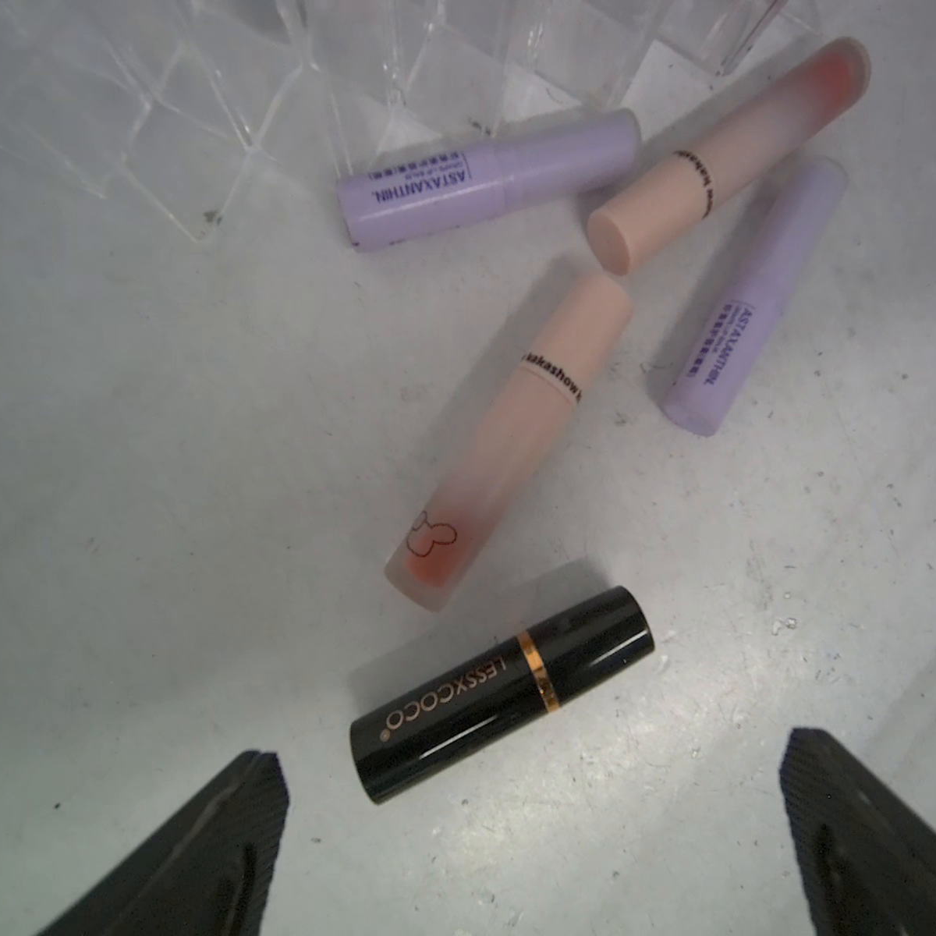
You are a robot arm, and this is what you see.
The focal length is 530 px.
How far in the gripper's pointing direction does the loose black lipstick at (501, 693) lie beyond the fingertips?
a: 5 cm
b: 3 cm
b: 3 cm

